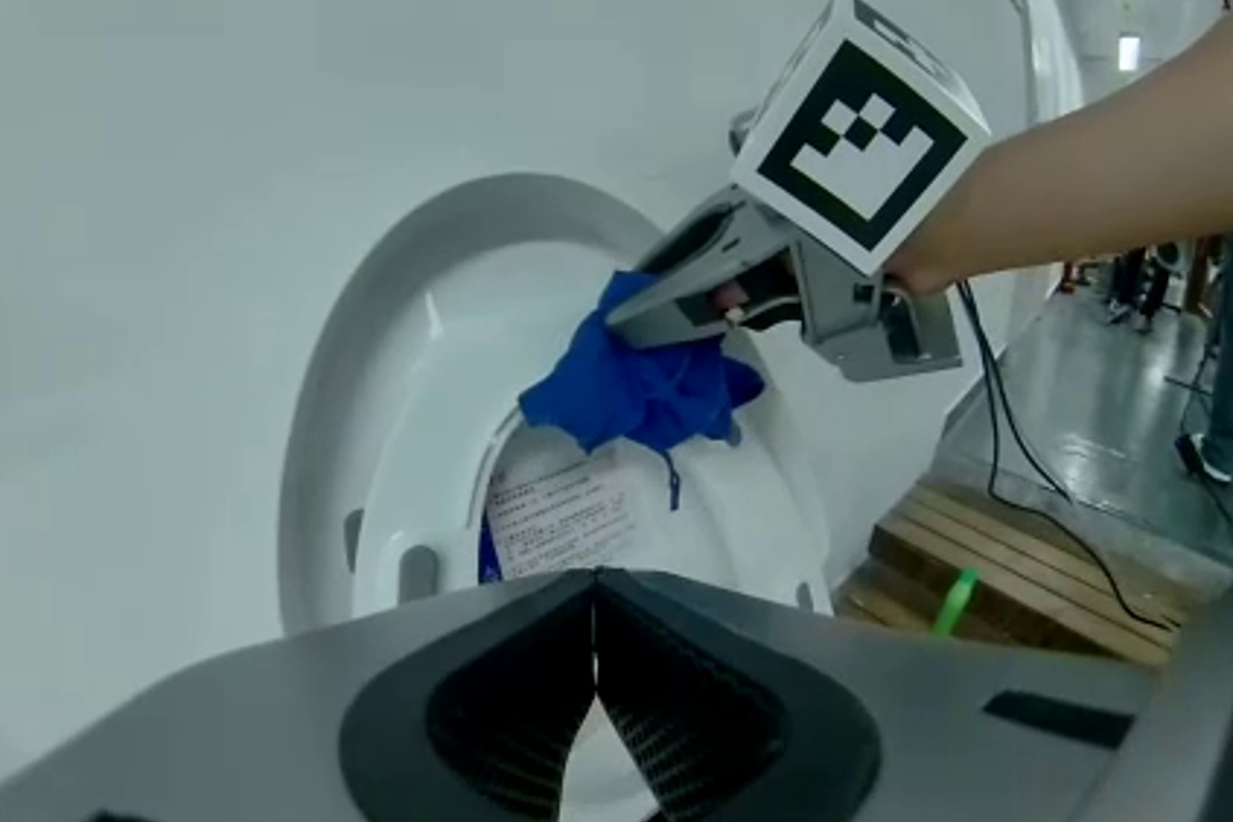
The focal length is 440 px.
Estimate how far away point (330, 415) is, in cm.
20.8
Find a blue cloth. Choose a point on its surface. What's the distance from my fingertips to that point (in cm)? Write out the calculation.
Where the fingertips would meet: at (625, 551), depth ≈ 11.0 cm
Blue cloth: at (660, 397), depth ≈ 25.6 cm
Forward = object depth - fingertip depth = 25.6 - 11.0 = 14.6 cm
Right of the fingertips ≈ 3.0 cm
Down from the fingertips ≈ -2.5 cm
Total distance = √(forward² + right² + down²) = √(14.6² + 3.0² + (-2.5)²) = 15.1 cm
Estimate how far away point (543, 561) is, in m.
0.297
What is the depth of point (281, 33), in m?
0.219
